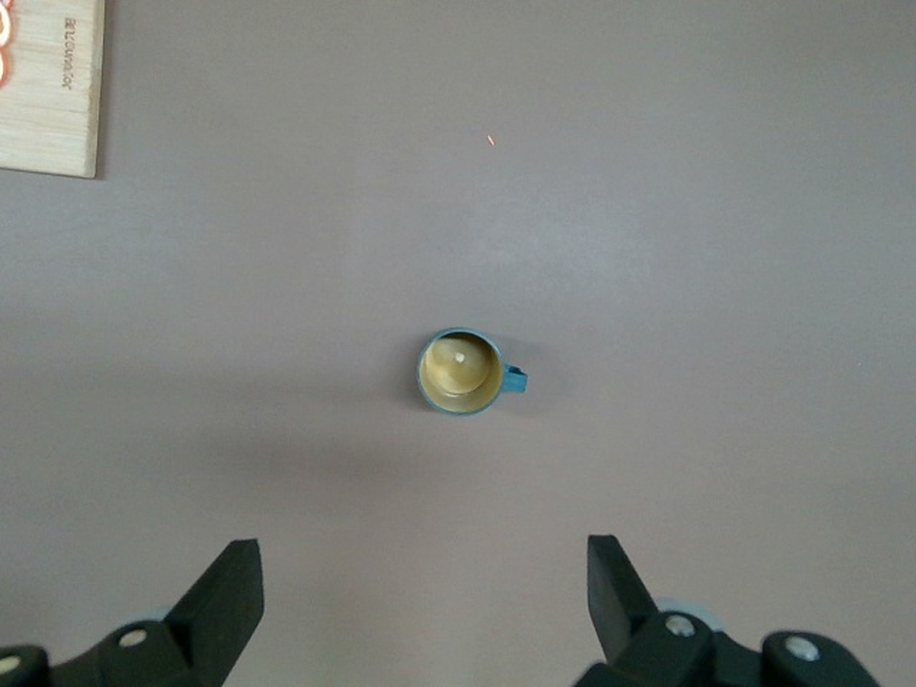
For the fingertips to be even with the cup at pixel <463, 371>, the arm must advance 44.5 cm.
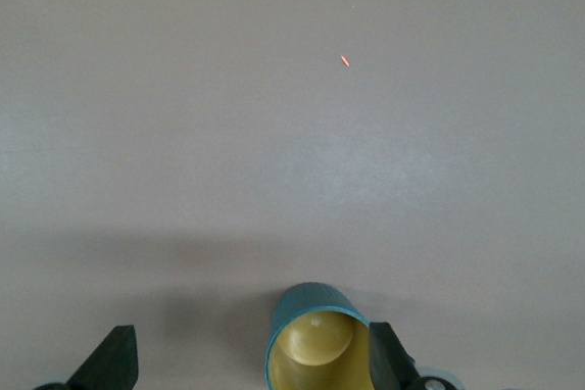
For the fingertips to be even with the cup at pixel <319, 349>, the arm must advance 17.1 cm.
